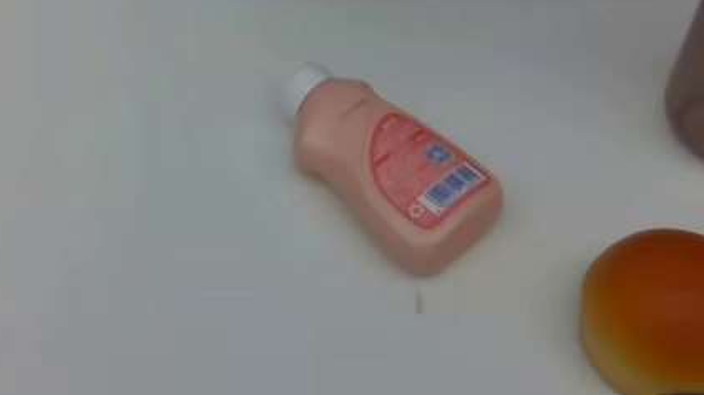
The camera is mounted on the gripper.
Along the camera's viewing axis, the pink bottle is 40.6 centimetres out.
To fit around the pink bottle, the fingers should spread 4.7 centimetres.
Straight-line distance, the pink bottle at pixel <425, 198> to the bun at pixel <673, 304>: 9.9 centimetres.
